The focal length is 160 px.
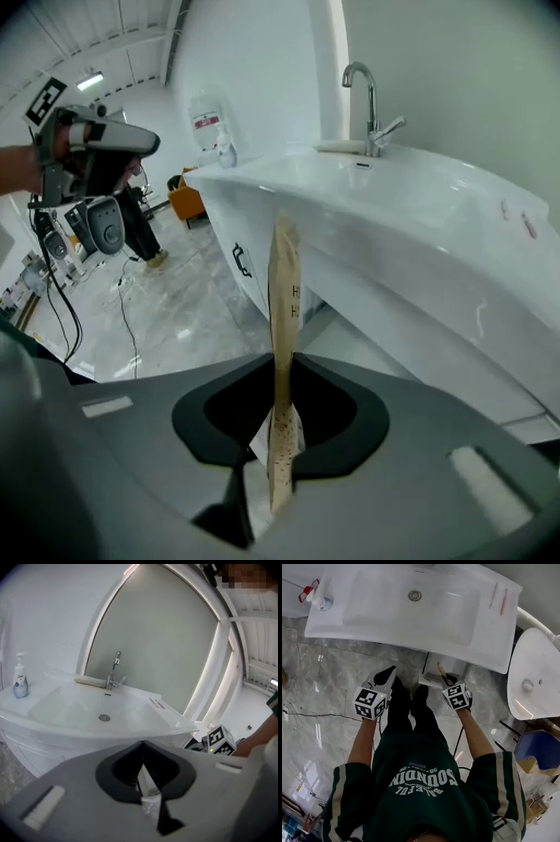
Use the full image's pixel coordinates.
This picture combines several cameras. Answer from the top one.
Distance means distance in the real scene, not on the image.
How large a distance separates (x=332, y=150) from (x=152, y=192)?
4066mm

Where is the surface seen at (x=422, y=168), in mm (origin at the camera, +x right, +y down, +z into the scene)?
(375, -296, 295)

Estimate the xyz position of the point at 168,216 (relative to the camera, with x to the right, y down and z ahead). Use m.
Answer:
(-2.010, -1.103, 2.541)

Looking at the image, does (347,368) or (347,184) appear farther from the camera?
(347,184)

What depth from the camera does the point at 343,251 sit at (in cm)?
13.0

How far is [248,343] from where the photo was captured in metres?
0.849

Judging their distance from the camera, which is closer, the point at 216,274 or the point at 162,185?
the point at 216,274

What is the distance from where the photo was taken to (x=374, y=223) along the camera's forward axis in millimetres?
94

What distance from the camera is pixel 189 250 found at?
1.616m

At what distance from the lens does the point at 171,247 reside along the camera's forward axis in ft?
5.719

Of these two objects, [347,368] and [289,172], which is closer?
[347,368]

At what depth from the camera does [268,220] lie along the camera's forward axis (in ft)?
0.688

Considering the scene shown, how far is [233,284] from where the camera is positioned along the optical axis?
3.826 feet

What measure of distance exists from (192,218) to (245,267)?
6.878ft

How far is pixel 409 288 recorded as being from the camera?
0.307 feet

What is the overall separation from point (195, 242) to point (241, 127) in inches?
48.89

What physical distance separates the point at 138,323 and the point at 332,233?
149.0 centimetres

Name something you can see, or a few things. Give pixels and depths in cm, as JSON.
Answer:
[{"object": "thin tan packet", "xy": [284, 294], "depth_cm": 10.3}]
